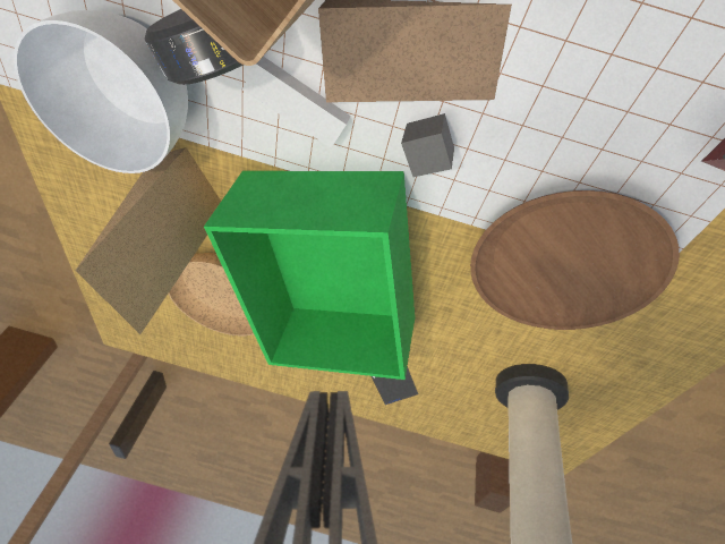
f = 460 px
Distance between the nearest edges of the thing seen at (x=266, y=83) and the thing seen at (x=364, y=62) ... 1 centimetre
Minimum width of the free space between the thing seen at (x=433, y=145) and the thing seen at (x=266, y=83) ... 5 centimetres
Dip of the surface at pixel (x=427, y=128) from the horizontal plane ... 90°
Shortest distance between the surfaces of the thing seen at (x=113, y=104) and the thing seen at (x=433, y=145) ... 18 centimetres
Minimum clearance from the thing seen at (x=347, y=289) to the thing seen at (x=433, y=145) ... 2 centimetres
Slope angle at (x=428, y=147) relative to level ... 0°
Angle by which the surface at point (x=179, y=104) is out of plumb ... 8°
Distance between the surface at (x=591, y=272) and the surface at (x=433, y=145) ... 22 centimetres
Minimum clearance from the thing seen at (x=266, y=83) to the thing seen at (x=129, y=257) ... 11 centimetres
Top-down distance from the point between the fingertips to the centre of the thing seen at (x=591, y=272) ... 24 centimetres
